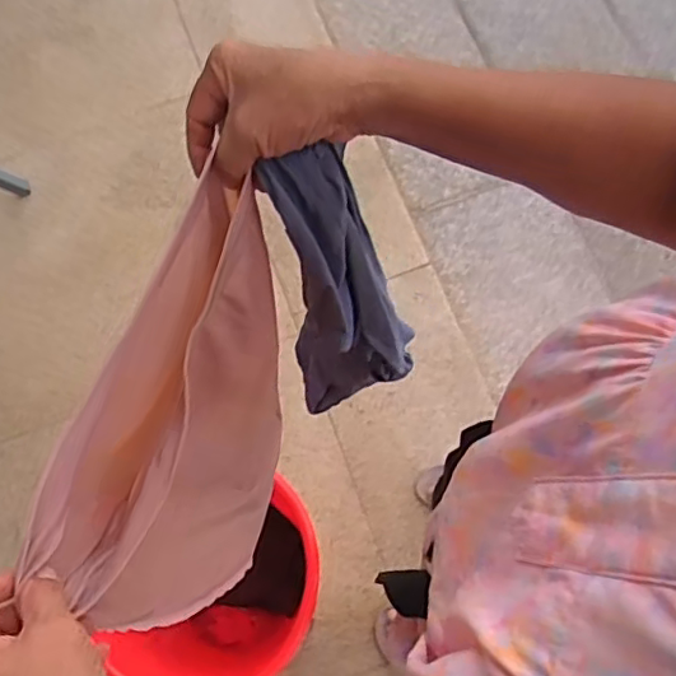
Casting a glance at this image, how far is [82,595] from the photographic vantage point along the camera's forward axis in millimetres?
409

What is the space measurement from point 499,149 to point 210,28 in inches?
57.03

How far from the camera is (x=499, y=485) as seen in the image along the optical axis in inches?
14.17

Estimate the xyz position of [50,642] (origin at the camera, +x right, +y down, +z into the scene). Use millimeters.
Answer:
(-139, 147, 341)

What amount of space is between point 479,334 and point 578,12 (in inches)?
29.38

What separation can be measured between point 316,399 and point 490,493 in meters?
0.359

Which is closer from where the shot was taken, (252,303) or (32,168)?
(252,303)

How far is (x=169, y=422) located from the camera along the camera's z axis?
0.444m

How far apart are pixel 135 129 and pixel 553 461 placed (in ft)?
4.772

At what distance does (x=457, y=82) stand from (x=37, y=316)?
1.298m

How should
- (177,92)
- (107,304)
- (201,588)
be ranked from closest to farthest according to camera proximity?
(201,588), (107,304), (177,92)

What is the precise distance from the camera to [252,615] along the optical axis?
3.926 feet

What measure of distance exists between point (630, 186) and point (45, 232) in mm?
1394

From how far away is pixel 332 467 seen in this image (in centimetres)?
131.8

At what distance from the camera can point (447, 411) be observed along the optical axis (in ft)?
4.413

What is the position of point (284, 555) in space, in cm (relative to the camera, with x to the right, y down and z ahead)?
(-9.4, 38.5, 125.3)

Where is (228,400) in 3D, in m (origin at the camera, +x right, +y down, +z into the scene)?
(-0.078, 0.045, 0.509)

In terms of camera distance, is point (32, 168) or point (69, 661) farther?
point (32, 168)

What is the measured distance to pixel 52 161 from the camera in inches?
61.68

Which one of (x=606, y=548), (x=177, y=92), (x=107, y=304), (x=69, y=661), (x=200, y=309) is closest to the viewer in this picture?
(x=606, y=548)

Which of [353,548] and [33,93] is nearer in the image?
[353,548]

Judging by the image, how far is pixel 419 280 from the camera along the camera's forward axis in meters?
1.422

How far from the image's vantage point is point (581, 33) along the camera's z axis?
1581 millimetres
